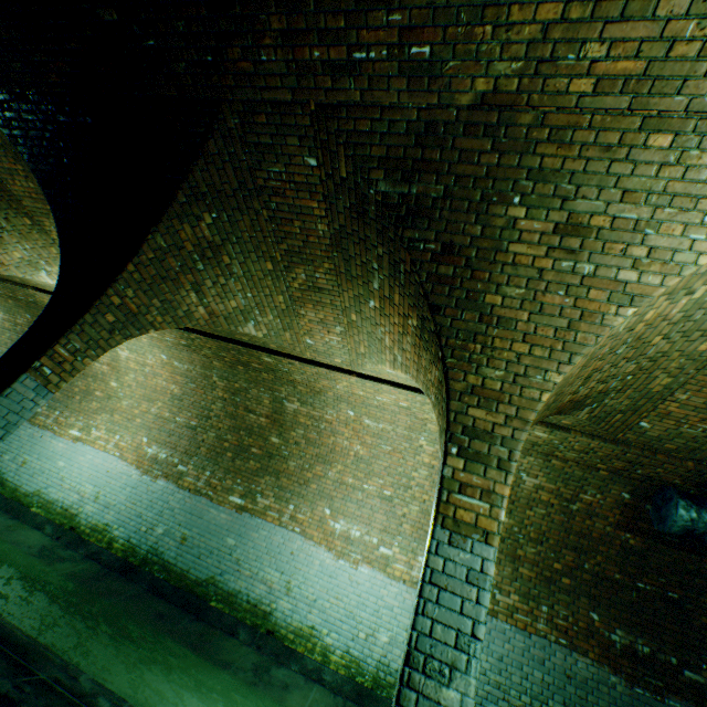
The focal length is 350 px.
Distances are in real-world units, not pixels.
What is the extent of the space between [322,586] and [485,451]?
552cm

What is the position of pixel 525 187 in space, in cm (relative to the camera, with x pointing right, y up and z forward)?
(140, 135, 287)

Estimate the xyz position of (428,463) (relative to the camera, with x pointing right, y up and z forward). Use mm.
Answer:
(1500, -2211, 7109)

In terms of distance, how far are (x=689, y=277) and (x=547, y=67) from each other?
6.25 ft

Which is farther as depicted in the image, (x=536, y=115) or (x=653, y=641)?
(x=653, y=641)

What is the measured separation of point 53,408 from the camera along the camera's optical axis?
9.70m

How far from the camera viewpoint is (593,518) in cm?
628

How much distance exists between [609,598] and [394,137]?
793 cm

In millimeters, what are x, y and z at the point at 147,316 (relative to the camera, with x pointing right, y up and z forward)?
(-2864, 514, 4914)

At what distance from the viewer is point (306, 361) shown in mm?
6594

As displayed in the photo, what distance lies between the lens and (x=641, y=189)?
8.61ft

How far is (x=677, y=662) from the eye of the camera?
18.4 ft

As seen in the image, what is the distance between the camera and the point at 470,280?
321 cm

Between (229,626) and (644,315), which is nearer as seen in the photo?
(644,315)

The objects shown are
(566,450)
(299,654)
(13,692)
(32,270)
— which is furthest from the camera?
(32,270)

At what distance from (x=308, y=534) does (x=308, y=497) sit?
71cm

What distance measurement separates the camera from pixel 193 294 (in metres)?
5.10

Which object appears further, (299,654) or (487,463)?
(299,654)

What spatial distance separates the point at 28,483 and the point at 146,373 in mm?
3609

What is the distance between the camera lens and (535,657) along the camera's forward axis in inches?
229

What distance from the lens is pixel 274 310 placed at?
18.6ft

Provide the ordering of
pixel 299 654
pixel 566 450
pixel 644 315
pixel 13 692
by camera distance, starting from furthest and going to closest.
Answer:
pixel 299 654 → pixel 566 450 → pixel 644 315 → pixel 13 692

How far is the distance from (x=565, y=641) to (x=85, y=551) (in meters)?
9.23
